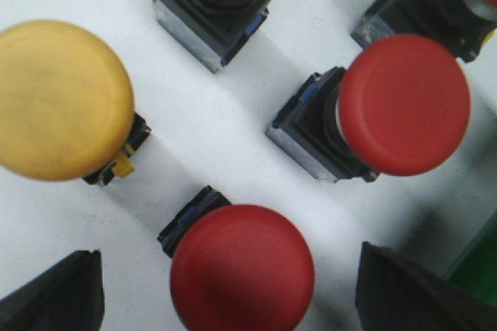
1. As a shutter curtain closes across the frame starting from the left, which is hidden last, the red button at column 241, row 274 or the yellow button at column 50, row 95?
The red button
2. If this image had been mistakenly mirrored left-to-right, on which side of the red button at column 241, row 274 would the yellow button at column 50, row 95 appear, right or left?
Right
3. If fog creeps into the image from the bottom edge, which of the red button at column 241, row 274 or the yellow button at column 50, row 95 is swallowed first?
The red button
